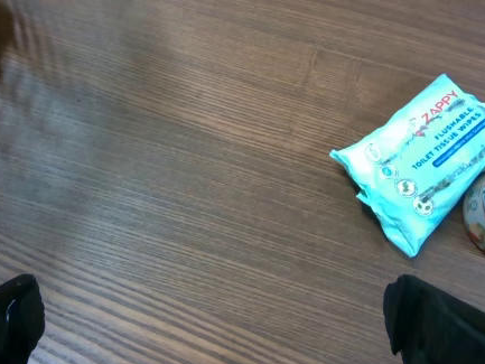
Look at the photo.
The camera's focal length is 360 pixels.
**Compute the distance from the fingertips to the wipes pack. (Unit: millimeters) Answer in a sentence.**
The wipes pack is located 201mm from the end effector's fingertips.

